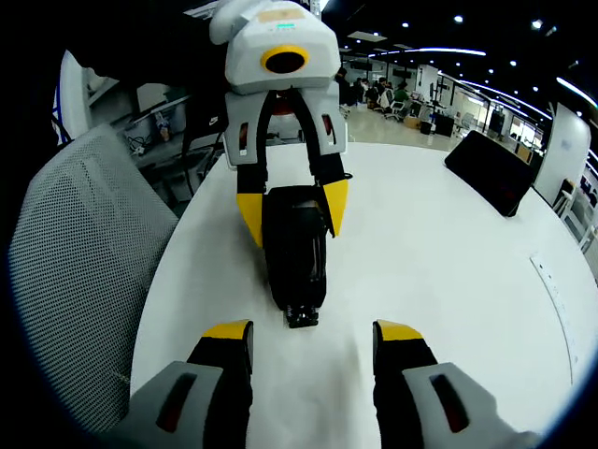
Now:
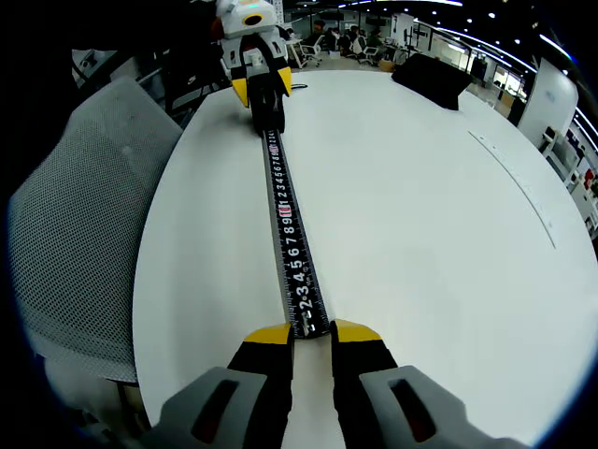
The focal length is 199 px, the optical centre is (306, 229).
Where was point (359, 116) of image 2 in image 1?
[424, 258]
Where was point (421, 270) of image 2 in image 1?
out of view
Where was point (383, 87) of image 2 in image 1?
[438, 180]
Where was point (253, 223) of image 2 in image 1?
out of view
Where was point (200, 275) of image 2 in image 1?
out of view
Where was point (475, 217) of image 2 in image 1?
out of view
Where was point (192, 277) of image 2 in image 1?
out of view
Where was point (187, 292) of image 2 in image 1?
out of view
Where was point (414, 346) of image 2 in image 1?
out of view
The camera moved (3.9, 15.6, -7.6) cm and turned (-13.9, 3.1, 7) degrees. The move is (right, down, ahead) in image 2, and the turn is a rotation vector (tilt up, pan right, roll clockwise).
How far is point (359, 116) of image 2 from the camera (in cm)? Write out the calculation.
Same point in image 1: (424, 258)
Lens distortion: too large to triangulate
Estimated depth ≈ 28.5 cm
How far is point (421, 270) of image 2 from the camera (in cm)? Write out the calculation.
Same point in image 1: out of view, so can't triangulate
Estimated depth ≈ 14.3 cm
